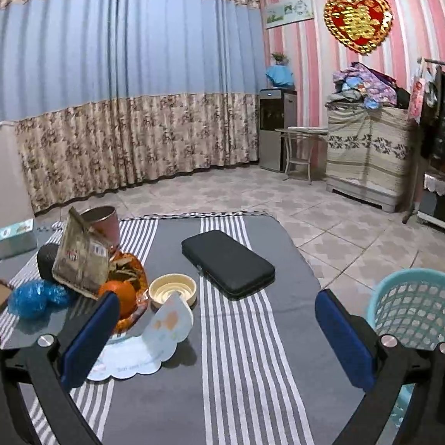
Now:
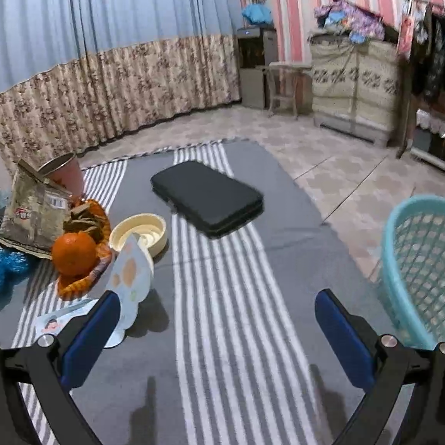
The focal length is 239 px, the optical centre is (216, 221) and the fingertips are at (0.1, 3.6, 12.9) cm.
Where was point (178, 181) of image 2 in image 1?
[206, 248]
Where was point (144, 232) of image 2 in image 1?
[177, 289]
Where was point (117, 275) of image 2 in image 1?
[158, 320]
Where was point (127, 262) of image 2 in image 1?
[170, 313]
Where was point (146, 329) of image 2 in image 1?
[178, 363]
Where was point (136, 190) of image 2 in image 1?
[166, 249]
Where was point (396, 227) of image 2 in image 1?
[382, 297]
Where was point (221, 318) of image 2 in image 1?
[237, 359]
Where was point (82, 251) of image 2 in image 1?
[127, 298]
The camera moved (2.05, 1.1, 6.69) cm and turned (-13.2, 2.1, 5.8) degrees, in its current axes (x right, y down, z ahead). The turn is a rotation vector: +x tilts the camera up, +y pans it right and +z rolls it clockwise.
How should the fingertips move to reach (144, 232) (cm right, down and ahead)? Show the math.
Same point in image 1: (177, 289)
Lens distortion: small
Corrected for the turn = (177, 289) rotated by (13.2, -2.1, -5.8) degrees = (174, 236)
Disparity in x = 174 - 144 = 30 px
Pixels from centre = 174 - 216 = -42 px
Depth = (focal length * move right - pixels from centre * move ahead) / disparity = (239 * 2.05 - (-42) * 6.69) / 30 = (489.95 - (-280.98)) / 30 = 770.93 / 30 = 25.7 cm
Right of the camera ~ -8.0 cm
Down from the camera ~ 1.2 cm
Offset = (right, down, depth) - fingertips = (-8.0, 1.2, 25.7) - (0.1, 3.6, 12.9) = (-8.1, -2.4, 12.8) cm
Between the fingers? no
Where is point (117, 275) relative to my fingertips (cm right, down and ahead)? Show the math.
Same point in image 1: (158, 320)
Lens distortion: too large to triangulate
Estimated depth ~ 18.2 cm
Right of the camera ~ -8.2 cm
Down from the camera ~ 4.5 cm
Offset = (right, down, depth) - fingertips = (-8.2, 4.5, 18.2) - (0.1, 3.6, 12.9) = (-8.3, 0.9, 5.3) cm
Between the fingers? no
